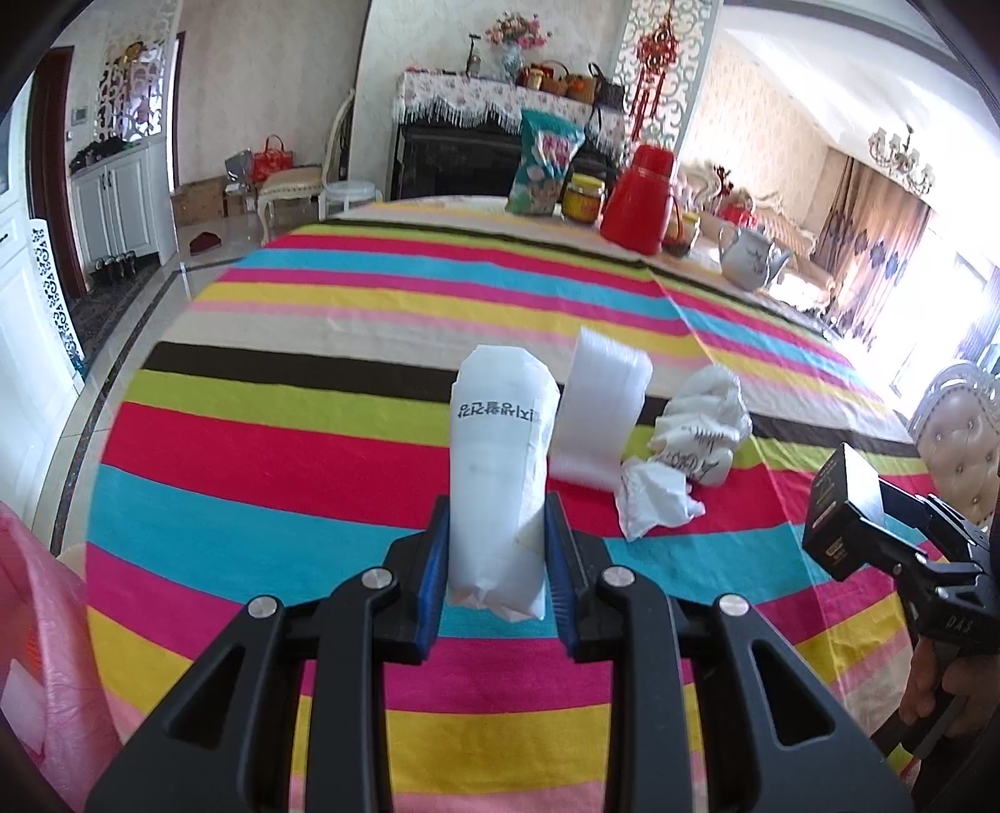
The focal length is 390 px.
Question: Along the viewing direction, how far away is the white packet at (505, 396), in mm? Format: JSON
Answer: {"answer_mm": 131}

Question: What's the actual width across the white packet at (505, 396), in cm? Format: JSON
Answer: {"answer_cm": 3.1}

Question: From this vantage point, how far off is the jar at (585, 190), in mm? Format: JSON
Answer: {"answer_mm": 733}

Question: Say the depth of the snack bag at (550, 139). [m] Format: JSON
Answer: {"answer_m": 0.637}

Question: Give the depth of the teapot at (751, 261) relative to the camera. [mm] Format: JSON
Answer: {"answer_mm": 701}

